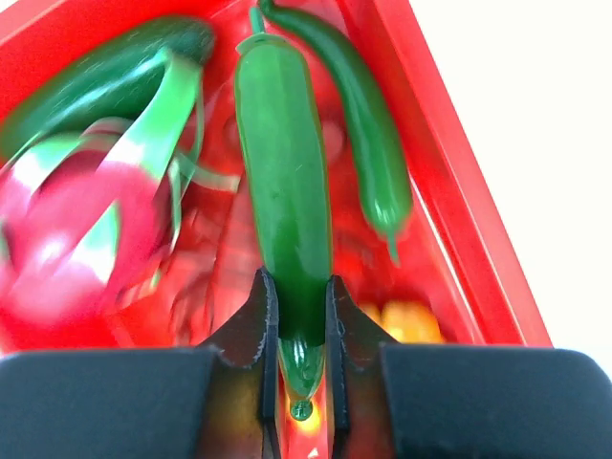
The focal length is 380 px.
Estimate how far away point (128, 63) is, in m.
0.202
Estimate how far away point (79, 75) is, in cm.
20.3
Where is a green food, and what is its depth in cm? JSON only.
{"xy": [113, 81], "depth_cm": 20.2}
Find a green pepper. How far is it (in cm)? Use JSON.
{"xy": [277, 117], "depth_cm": 11.4}
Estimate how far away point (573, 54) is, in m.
0.225
